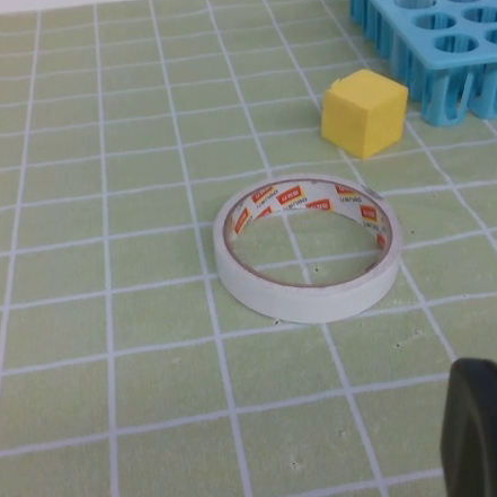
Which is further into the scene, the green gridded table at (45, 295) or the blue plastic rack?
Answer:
The farther one is the blue plastic rack.
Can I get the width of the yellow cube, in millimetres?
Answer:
Just about 51mm.
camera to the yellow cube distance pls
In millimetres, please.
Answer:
Depth: 394mm.
